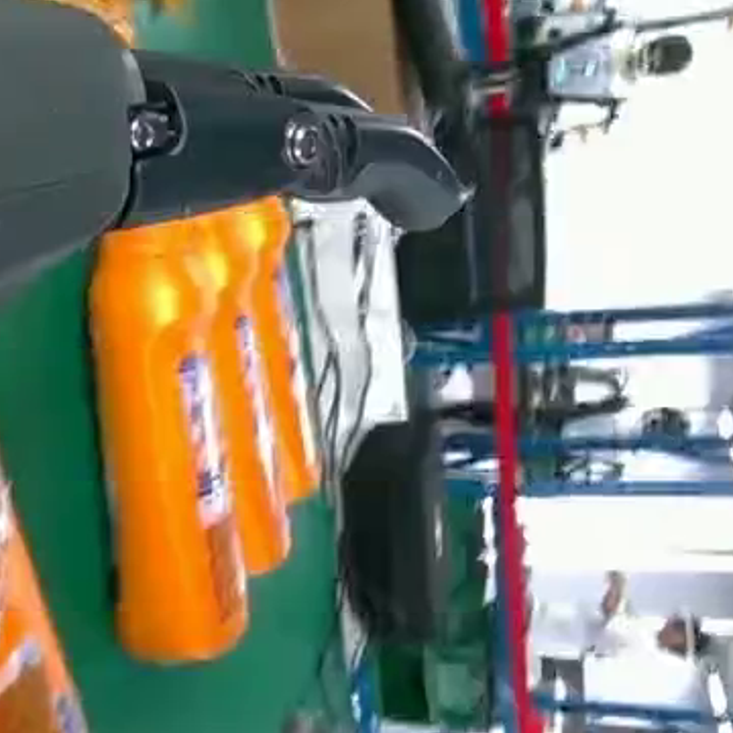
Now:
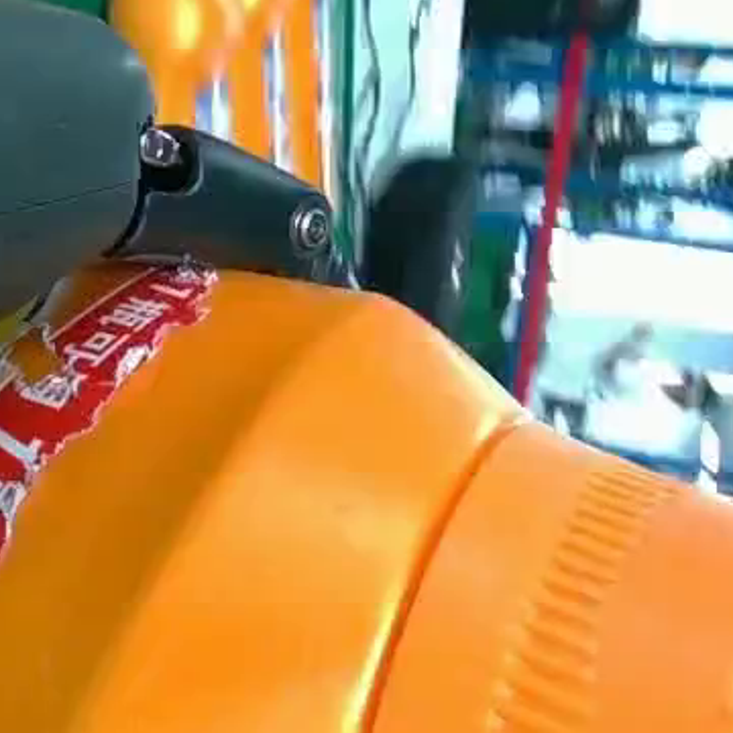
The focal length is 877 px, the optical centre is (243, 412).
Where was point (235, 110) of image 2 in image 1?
[217, 375]
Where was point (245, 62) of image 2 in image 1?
[221, 333]
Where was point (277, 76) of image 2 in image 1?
[251, 347]
